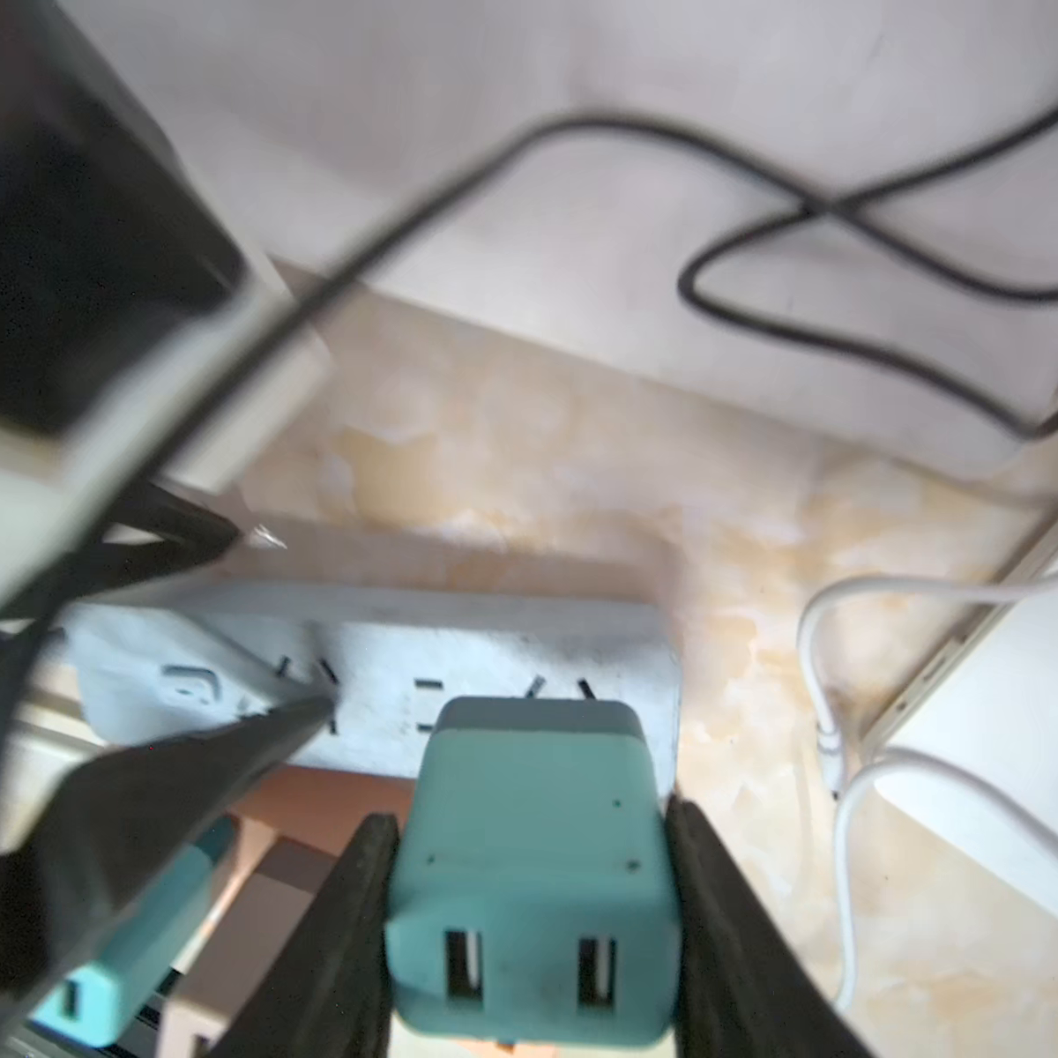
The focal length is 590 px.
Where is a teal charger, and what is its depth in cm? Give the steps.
Position in the image: (532, 935)
Edge pixels: (396, 864), (672, 876)
Apparent span = sqrt((672 - 396)^2 + (876 - 864)^2) = 276 px
Real span: about 3.7 cm
Depth = focal length * real span / apparent span = 590 * 3.7 / 276 = 7.9 cm
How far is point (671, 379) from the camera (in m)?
0.142
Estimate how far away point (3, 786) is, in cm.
8.5
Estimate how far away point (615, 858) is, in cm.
8.0
